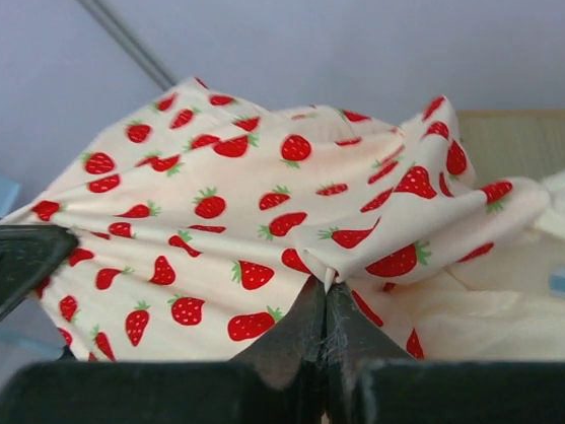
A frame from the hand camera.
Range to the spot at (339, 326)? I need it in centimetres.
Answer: 9 cm
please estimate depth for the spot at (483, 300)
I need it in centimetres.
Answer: 16 cm
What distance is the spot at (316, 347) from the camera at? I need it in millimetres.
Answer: 83 mm
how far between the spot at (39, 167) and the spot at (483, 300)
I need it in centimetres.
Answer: 84 cm
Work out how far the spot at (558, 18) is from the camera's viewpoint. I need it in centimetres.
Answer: 47 cm
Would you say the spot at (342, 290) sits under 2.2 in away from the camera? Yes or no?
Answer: No
